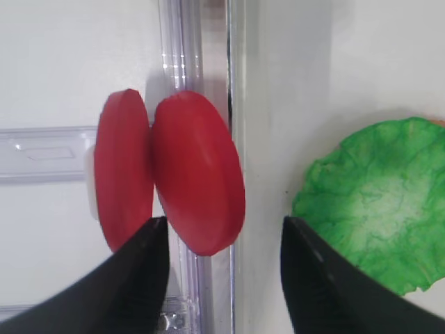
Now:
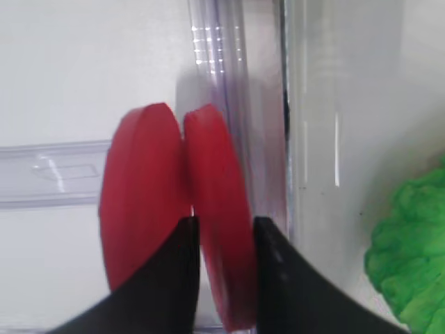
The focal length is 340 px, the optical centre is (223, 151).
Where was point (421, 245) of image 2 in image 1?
[328, 212]
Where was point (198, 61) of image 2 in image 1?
[164, 65]
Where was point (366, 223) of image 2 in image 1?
[290, 200]
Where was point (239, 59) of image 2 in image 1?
[197, 66]
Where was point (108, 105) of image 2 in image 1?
[87, 96]
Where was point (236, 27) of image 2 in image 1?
[195, 39]
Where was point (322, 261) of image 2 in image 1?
[257, 233]
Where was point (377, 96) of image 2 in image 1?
[296, 99]
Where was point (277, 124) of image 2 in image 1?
[224, 118]
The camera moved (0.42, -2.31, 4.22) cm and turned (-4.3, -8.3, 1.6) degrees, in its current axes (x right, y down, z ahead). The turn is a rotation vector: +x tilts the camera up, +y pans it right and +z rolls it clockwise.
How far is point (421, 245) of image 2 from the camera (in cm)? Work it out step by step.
Same point in image 1: (328, 212)
Lens distortion: small
Without the rotation = (328, 212) rotated by (4.3, 8.3, -1.6) degrees = (385, 185)
Shift in y = 185 − 245 = -60 px
Pixels from centre = 185 − 151 = 34 px
Depth = (focal length × move down − pixels from centre × move ahead) / shift = (340 × (-2.31) − 34 × 4.22) / (-60) = (-785.4 − 143.48) / (-60) = -928.88 / (-60) = 15.5 cm
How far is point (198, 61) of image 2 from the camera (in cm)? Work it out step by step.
Same point in image 1: (164, 65)
Lens distortion: small
Without the rotation = (164, 65) rotated by (4.3, 8.3, -1.6) degrees = (210, 40)
Shift in y = 40 − 61 = -21 px
Pixels from centre = 40 − 151 = -111 px
Depth = (focal length × move down − pixels from centre × move ahead) / shift = (340 × (-2.31) − (-111) × 4.22) / (-21) = (-785.4 − (-468.42)) / (-21) = -316.98 / (-21) = 15.1 cm
